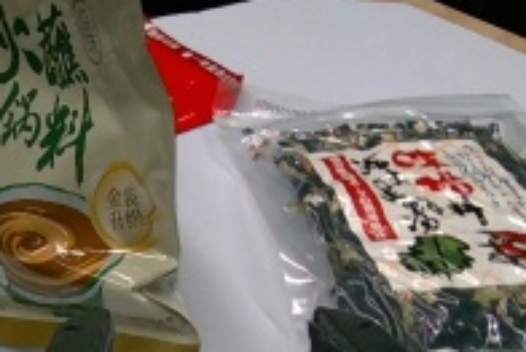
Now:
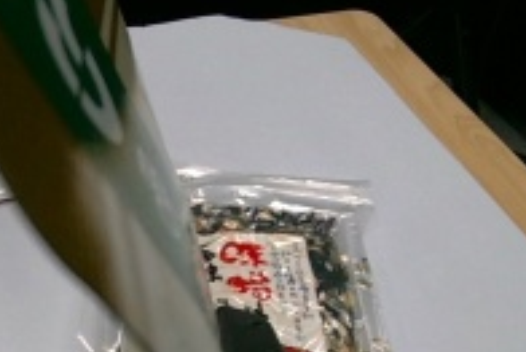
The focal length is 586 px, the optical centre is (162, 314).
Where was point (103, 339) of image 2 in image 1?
[302, 252]
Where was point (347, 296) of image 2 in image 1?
out of view
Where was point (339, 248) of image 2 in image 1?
[514, 148]
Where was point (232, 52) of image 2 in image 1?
[299, 21]
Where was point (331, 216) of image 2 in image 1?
[489, 122]
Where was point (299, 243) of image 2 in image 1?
[471, 145]
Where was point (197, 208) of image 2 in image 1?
[344, 127]
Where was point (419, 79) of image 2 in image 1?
[489, 31]
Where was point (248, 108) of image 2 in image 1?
[340, 58]
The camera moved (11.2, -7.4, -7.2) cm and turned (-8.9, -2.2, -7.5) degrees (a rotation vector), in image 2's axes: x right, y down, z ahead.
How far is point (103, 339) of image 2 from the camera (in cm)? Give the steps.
Match in image 1: (302, 252)
Lens distortion: small
Corrected for the turn = (302, 252) rotated by (8.9, 2.2, 7.5) degrees = (343, 178)
Shift in x = 343 - 103 = 240 px
Pixels from centre = 343 - 162 = 181 px
Depth = (focal length · move right - pixels from centre · move ahead) / shift = (586 · 11.2 - 181 · (-7.2)) / 240 = (6563.2 - (-1303.2)) / 240 = 7866.4 / 240 = 32.8 cm
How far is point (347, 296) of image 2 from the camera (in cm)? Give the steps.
Match in image 1: out of view, so can't triangulate
Depth by eye ≈ 35.1 cm
